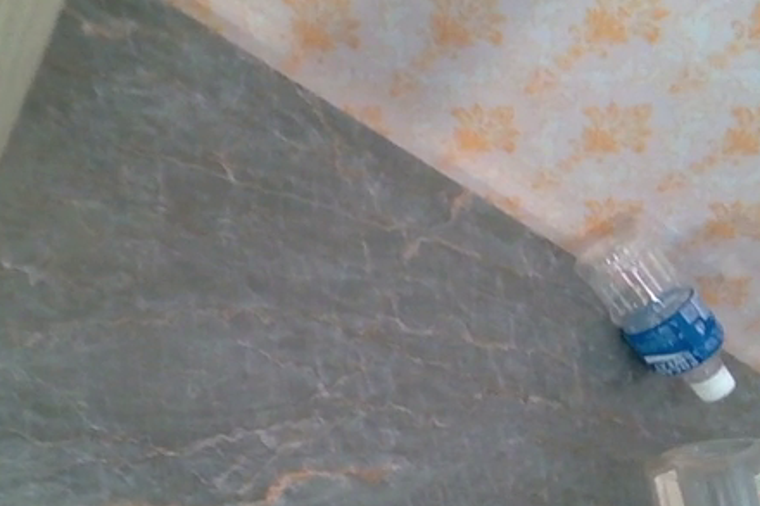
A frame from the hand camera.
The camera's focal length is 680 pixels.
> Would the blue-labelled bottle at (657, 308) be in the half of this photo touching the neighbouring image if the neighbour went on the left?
No.
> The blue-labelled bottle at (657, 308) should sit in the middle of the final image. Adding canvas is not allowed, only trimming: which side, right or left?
Left.
